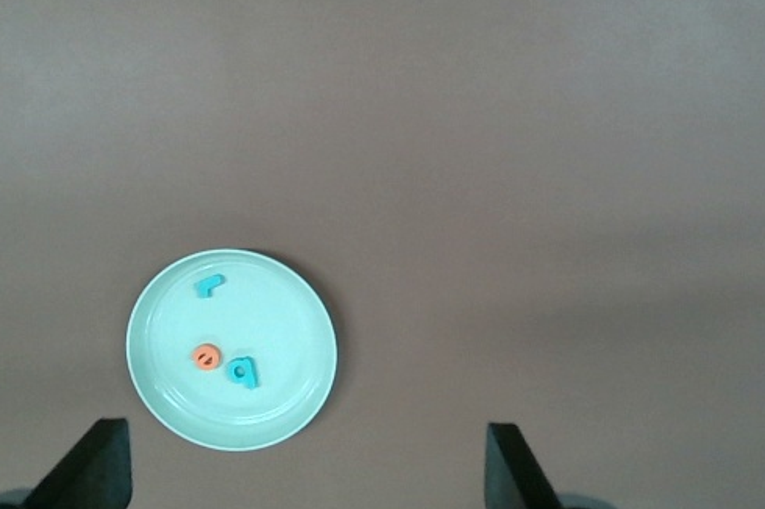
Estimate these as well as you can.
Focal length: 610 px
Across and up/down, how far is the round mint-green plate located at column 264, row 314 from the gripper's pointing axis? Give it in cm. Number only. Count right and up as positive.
-7.0, -8.2
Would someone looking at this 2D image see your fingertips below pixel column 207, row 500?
no
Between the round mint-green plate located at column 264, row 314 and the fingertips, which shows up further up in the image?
the round mint-green plate located at column 264, row 314
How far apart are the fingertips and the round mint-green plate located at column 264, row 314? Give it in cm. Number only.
42.2
